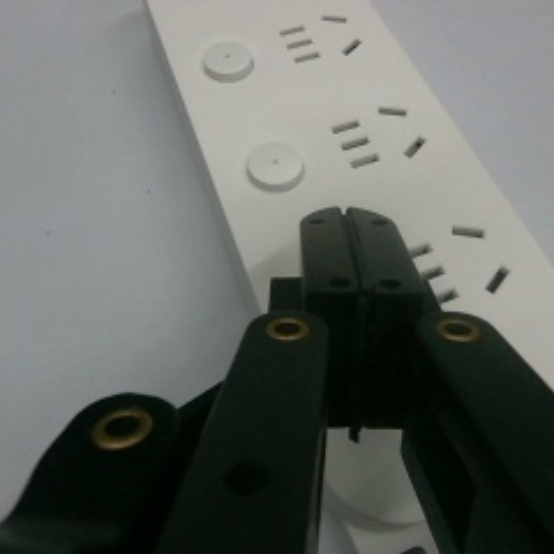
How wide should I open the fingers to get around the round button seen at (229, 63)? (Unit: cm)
1.4 centimeters

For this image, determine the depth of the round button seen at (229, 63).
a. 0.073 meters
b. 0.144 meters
b

